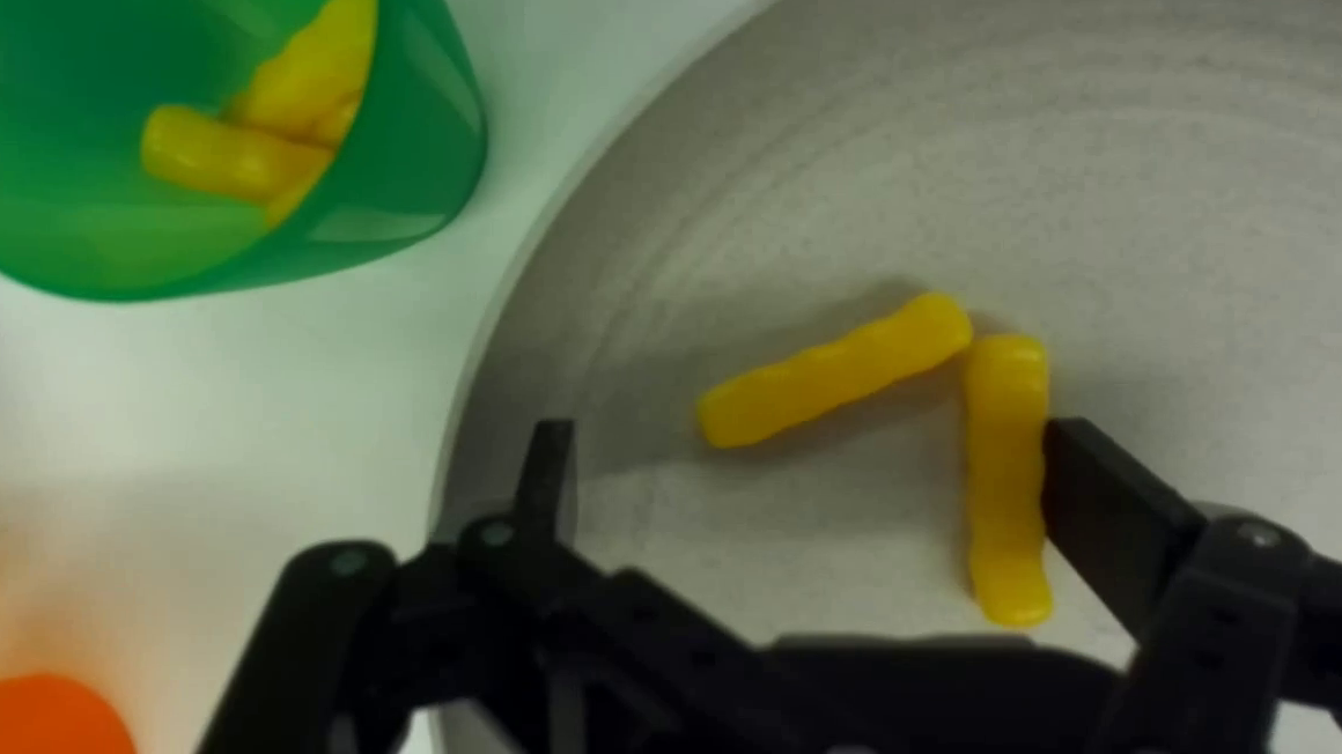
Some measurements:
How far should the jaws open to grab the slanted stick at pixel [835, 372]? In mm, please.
Approx. 13mm.

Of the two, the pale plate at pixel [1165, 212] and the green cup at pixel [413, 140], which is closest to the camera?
The green cup.

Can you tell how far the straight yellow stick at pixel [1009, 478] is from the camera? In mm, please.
Approx. 159mm.

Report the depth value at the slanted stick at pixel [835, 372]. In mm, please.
Approx. 162mm.

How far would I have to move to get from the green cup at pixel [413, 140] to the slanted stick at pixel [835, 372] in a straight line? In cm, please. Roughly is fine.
Approx. 9cm.

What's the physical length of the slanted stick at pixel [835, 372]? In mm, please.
Approx. 55mm.

